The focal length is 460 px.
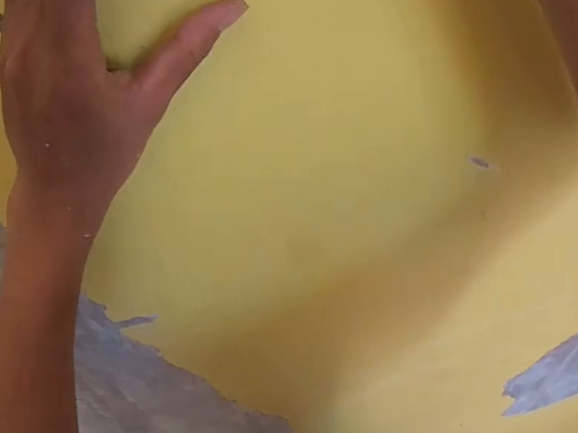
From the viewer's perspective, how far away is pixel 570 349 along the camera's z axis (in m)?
0.48

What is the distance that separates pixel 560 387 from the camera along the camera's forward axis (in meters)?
0.56

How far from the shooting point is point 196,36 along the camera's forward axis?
0.573 ft

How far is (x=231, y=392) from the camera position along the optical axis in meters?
0.43

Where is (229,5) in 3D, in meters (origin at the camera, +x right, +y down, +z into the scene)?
(-0.025, -0.087, 0.173)

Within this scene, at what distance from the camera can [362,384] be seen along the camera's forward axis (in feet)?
1.43

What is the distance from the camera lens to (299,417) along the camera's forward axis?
1.606ft

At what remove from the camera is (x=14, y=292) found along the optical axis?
20.3 cm

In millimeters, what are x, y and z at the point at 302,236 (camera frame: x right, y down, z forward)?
(8, 13, 286)

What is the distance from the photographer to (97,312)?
1.087 ft

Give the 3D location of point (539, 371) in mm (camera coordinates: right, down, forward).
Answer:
(320, 202, 504)

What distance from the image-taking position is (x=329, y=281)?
315mm
